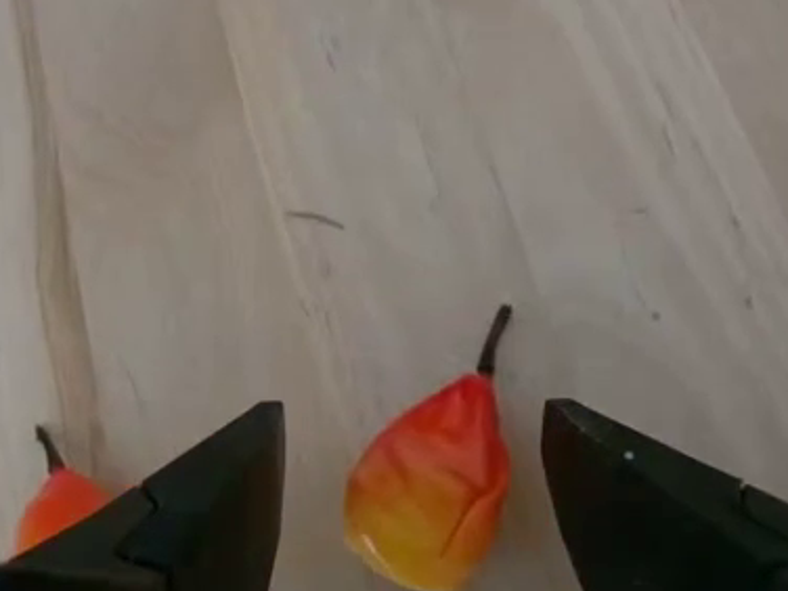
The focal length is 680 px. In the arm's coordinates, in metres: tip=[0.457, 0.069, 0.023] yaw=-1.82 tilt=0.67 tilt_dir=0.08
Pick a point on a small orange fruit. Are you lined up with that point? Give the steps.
Small orange fruit: at (428, 483)
Going straight down, the gripper lands at: (412, 424)
Error right in the image ~ 0.003 m
Error up in the image ~ -0.009 m
Image right, in the arm's axes = (cos(yaw), sin(yaw)) = (cos(-1.82), sin(-1.82)) = (-0.247, -0.969)
Image up, in the arm's axes = (-sin(yaw), cos(yaw)) = (0.969, -0.247)
Move = error right * image right + error up * image up = 0.003 * (-0.247, -0.969) + (-0.009) * (0.969, -0.247) = (-0.009, -0.001) m
Goal = tip + move = (0.457, 0.069) + (-0.009, -0.001) = (0.448, 0.068) m
Length of the move = sqrt((-0.009)**2 + (-0.001)**2) = 0.009 m
Lined up (within 0.02 m)? 0.009 < 0.02, so yes
